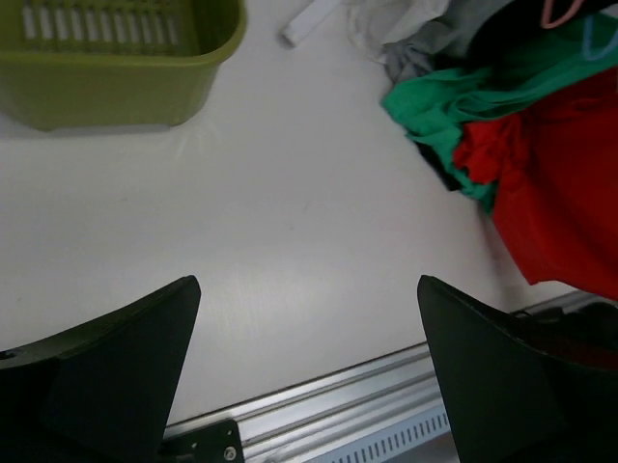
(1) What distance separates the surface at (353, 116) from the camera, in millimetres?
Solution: That's 606 mm.
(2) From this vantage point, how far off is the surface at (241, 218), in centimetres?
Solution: I'd say 50.1 cm.
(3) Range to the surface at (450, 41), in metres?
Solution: About 0.592 m.
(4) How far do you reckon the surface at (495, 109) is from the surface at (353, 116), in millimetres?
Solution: Straight line: 222 mm.
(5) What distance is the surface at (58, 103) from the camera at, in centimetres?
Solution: Roughly 36.5 cm from the viewpoint.
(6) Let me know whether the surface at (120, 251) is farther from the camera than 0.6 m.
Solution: No.
